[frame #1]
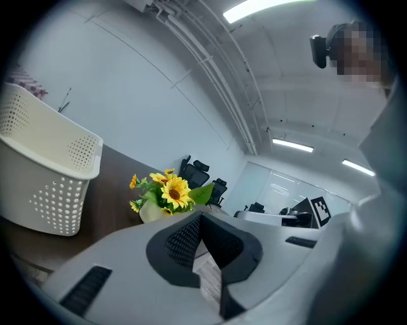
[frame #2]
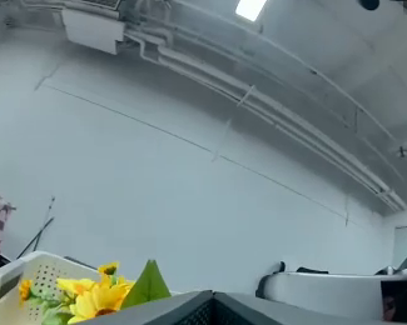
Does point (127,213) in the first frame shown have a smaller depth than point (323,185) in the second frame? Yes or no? Yes.
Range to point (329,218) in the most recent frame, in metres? 2.43 m.
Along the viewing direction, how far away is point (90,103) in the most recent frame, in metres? 2.18 m.
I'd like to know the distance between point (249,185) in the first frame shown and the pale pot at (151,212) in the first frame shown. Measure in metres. 3.85 m.
